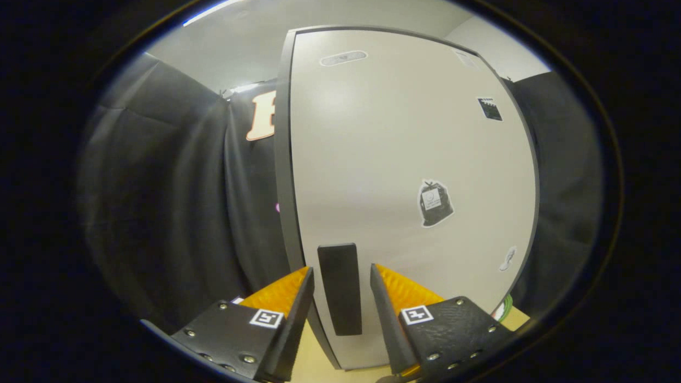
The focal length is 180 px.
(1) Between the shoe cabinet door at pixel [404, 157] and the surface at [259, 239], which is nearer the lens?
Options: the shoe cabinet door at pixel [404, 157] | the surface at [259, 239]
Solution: the shoe cabinet door at pixel [404, 157]
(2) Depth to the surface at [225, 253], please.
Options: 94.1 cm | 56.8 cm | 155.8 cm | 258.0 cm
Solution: 56.8 cm
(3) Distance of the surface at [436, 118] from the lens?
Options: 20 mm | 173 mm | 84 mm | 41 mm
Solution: 173 mm
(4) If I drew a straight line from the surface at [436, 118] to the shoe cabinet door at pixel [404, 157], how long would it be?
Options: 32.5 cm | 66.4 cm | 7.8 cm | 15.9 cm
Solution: 7.8 cm
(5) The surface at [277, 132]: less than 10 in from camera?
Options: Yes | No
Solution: Yes
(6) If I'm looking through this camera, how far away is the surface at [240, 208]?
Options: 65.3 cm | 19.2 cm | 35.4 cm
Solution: 65.3 cm
